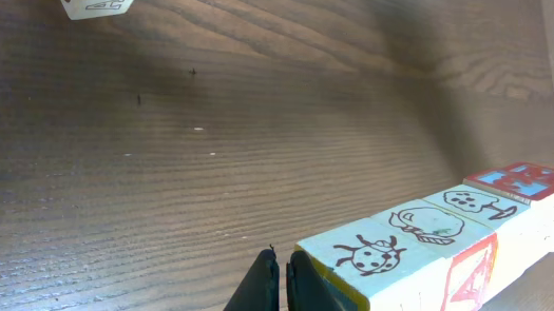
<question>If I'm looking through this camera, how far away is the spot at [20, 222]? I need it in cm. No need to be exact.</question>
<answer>16 centimeters.</answer>
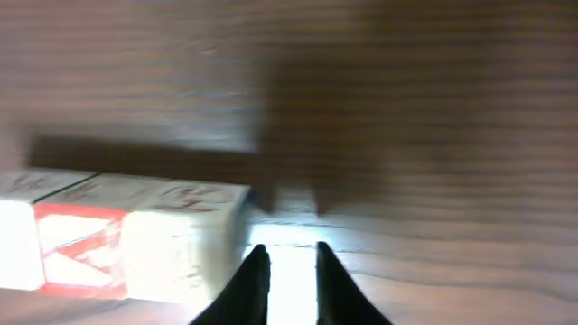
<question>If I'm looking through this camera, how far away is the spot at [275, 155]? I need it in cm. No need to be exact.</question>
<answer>11 centimeters.</answer>
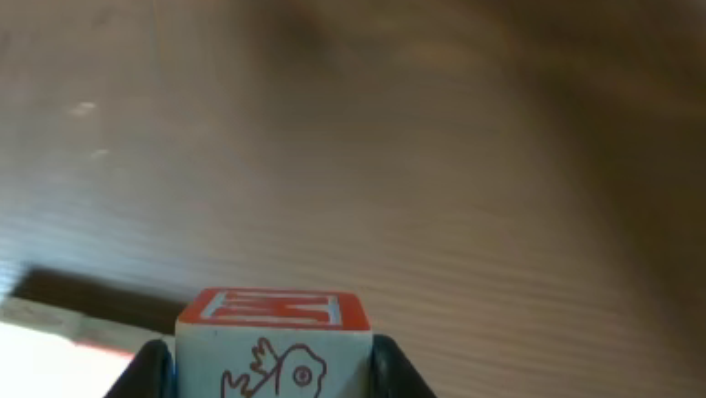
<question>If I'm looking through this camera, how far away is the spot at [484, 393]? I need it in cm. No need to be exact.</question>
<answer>28 centimeters.</answer>
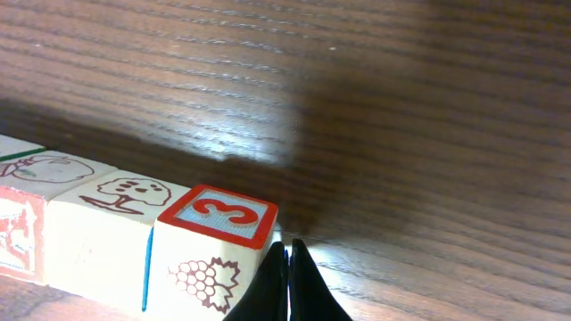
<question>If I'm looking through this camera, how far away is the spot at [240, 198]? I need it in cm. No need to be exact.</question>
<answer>10 centimeters.</answer>
